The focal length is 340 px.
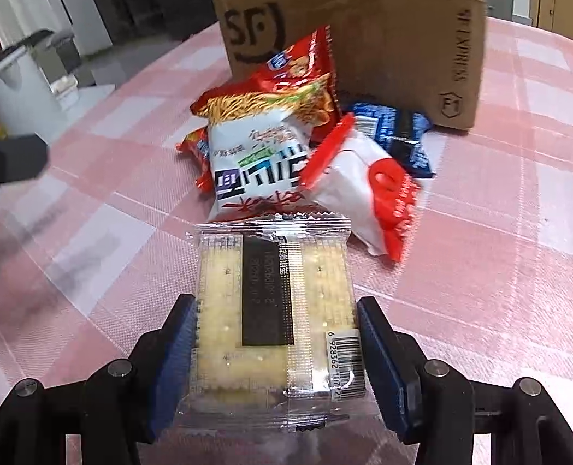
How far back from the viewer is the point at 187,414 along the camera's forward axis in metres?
0.095

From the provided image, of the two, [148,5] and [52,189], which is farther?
[148,5]

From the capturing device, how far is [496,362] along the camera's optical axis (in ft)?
0.422

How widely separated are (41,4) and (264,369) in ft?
13.608

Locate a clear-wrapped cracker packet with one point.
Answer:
[272,314]

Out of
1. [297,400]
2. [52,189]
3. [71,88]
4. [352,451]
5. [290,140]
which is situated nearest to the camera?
[297,400]

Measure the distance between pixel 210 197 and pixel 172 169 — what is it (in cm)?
5.9

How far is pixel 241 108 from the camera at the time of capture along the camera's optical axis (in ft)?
0.592

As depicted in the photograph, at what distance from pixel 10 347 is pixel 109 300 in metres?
0.105

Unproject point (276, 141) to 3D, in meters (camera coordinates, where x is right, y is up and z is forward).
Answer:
(-0.005, 0.049, 0.174)

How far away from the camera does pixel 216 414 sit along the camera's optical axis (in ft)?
0.310

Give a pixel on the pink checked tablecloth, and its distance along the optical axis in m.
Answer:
(535, 226), 0.169 m

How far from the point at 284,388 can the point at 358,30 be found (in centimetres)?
22.6

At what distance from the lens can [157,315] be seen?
0.591 feet

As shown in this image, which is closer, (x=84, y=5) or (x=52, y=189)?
(x=52, y=189)

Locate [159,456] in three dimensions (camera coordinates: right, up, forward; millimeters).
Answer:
(-60, -110, 127)

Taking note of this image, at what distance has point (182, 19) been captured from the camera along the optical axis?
2.348 metres

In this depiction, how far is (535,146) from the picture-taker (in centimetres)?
21.1

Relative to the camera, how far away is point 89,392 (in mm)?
60
